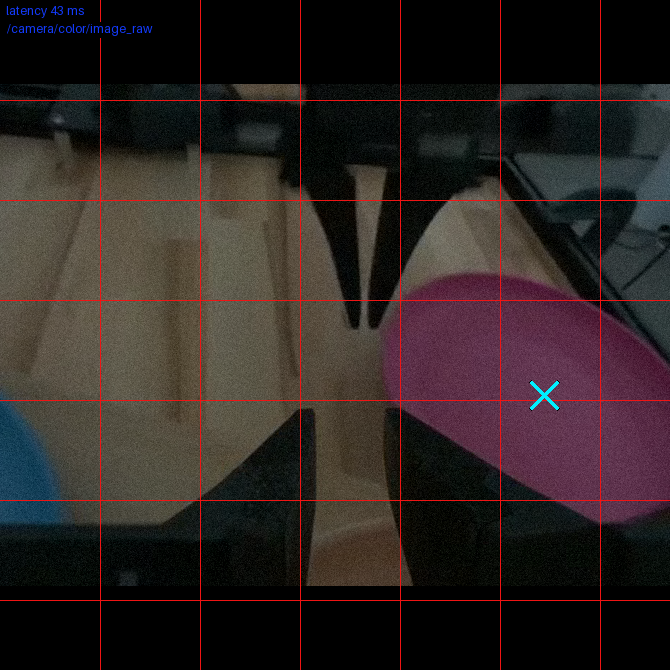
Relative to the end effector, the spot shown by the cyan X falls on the right.
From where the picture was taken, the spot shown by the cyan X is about 30 centimeters away.
